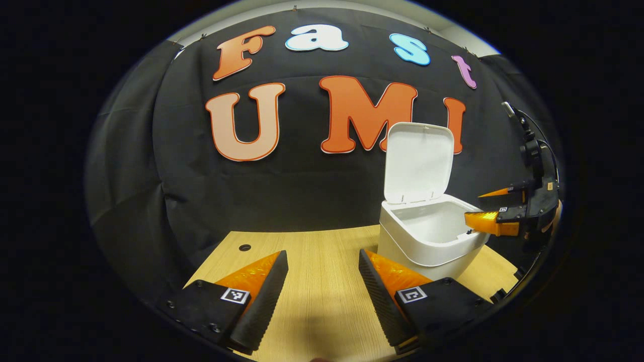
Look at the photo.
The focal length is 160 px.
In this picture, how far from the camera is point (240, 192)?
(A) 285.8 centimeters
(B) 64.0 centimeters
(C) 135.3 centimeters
(B) 64.0 centimeters
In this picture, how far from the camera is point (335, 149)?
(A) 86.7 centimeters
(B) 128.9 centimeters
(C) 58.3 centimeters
(C) 58.3 centimeters
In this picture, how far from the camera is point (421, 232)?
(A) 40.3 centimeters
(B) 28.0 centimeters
(A) 40.3 centimeters
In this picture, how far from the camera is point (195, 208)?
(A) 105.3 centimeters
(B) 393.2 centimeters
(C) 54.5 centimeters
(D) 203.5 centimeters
(C) 54.5 centimeters
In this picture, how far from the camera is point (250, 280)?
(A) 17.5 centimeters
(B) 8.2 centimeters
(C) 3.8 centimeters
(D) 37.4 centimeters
(B) 8.2 centimeters
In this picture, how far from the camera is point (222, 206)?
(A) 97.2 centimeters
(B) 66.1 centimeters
(B) 66.1 centimeters
